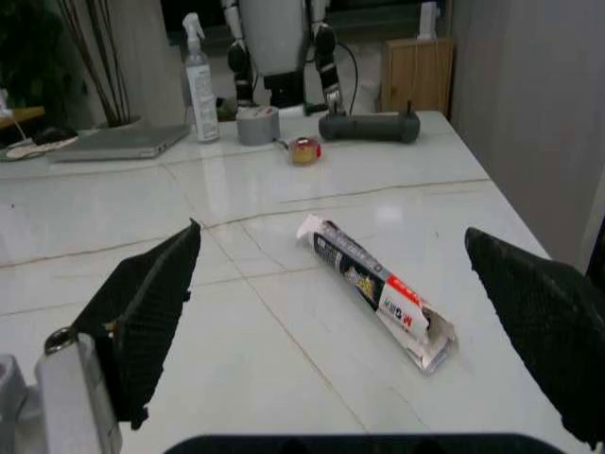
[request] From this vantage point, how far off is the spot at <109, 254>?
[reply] 42 cm.
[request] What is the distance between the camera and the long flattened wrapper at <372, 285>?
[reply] 29 cm.
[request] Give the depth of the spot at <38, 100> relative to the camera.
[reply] 230 cm.
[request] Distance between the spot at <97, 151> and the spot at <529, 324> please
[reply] 87 cm.
